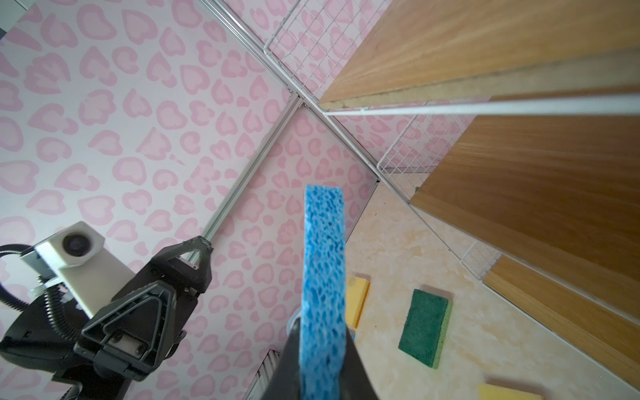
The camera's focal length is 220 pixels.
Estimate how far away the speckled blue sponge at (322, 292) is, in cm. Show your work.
Physical size ≈ 1.3 cm
Endpoints: (302, 292), (345, 294)
Size in pixels = √((345 - 302)² + (294 - 292)²) = 43 px
Depth = focal length · physical size / size in pixels = 220 · 1.3 / 43 = 6.7 cm
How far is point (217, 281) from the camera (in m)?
0.698
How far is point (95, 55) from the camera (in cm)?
53.3
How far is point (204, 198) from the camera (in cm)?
66.0
